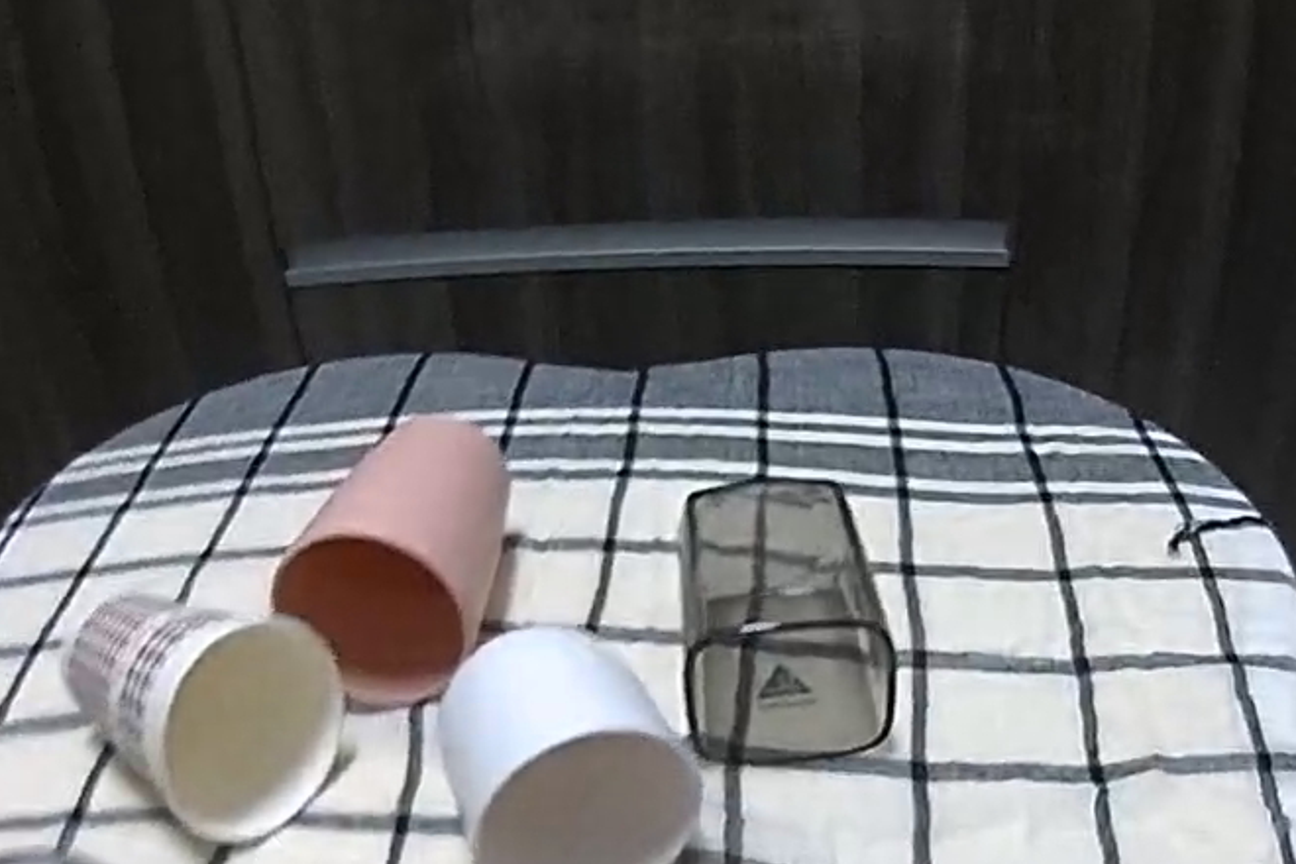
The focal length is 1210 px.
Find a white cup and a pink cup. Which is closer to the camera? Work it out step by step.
White cup: at (572, 782), depth ≈ 32.2 cm
Pink cup: at (397, 560), depth ≈ 41.1 cm
Comparison: 32.2 < 41.1
Closer: white cup
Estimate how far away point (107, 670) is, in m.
0.37
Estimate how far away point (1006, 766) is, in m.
0.39
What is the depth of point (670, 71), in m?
0.83
